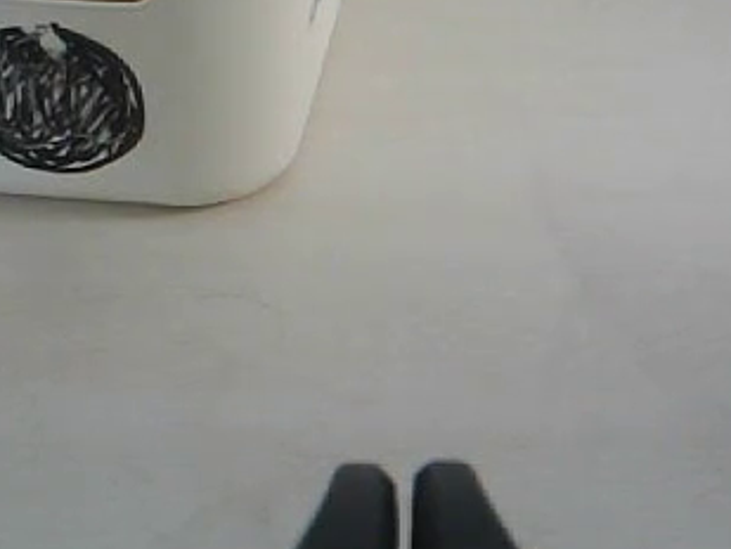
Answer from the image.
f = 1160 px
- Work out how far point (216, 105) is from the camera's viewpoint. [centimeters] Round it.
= 44
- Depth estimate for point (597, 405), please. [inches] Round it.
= 15
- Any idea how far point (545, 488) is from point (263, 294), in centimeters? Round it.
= 13
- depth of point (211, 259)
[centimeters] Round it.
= 45
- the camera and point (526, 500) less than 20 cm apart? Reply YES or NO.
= NO.
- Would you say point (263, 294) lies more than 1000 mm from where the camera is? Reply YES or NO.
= NO.
